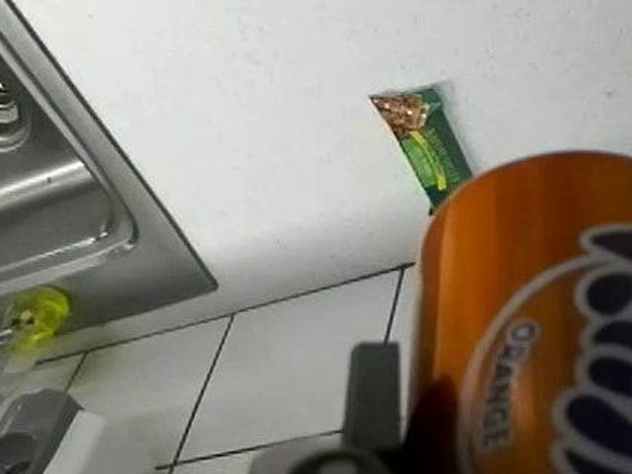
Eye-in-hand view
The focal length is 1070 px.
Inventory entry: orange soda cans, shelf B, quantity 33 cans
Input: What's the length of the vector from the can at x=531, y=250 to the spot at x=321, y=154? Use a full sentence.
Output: The Euclidean distance from the can at x=531, y=250 to the spot at x=321, y=154 measures 0.798 meters.
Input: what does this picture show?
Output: A wrist camera view of an orange can up close over a white counter with a green packet and a metal sink.
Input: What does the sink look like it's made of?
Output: Stainless steel
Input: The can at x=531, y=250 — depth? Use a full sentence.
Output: The photo places the can at x=531, y=250 at a depth of 0.159 meters.
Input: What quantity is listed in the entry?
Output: 33 cans
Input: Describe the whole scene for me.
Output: An orange can with the word ORANGE on it is close to the camera at the lower right, near a grey gripper part. Behind it is a white countertop with a green snack packet lying on it and a metal sink at the left. White tiles with dark lines and a yellow-green item near the sink are visible at the bottom.
